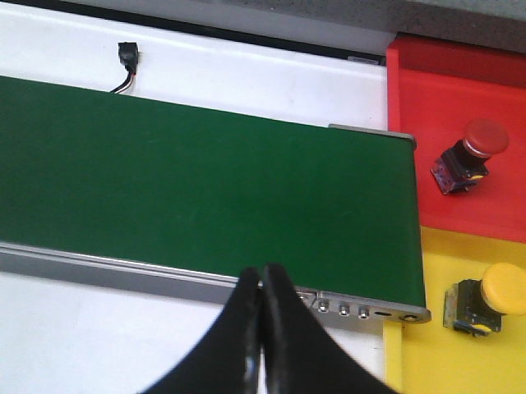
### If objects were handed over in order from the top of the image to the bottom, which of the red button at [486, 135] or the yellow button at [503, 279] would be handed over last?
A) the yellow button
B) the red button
A

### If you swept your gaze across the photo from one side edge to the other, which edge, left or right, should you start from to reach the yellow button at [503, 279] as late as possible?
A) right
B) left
B

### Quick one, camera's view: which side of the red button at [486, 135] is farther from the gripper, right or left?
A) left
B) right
B

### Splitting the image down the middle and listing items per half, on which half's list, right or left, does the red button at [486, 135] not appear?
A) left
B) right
A

